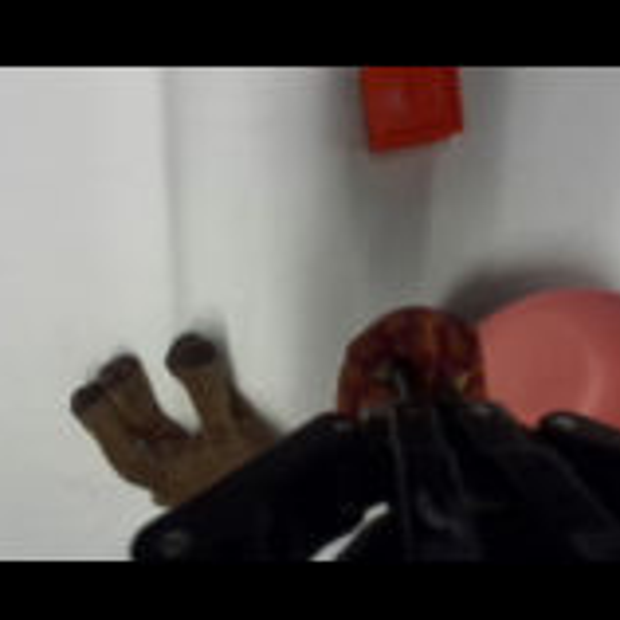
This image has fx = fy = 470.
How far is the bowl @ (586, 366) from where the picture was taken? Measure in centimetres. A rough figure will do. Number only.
35
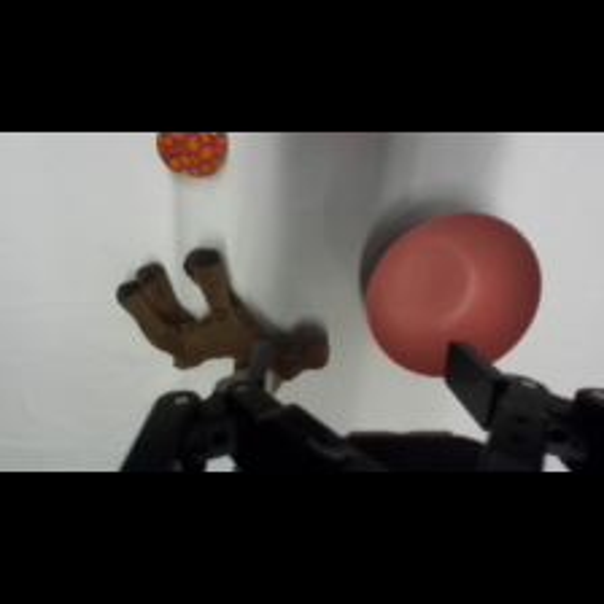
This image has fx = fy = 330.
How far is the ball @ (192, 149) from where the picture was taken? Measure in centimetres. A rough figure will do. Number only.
31
